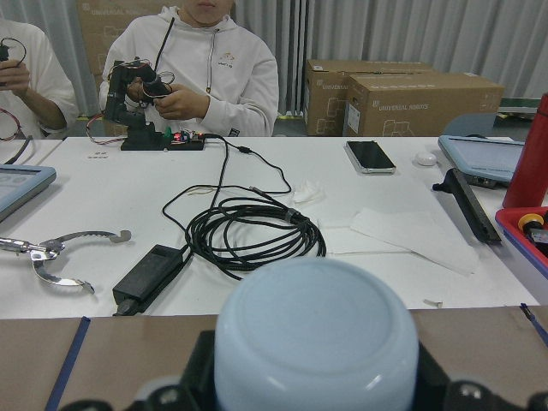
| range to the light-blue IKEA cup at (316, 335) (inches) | 4.2 |
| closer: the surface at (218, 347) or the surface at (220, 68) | surface at (218, 347) |
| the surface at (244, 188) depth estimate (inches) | 32.2 |
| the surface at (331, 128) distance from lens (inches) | 116.8 |
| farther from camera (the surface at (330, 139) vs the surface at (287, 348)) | surface at (330, 139) |
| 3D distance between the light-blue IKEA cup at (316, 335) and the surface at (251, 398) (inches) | 0.9 |
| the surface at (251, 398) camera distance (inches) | 3.9 |
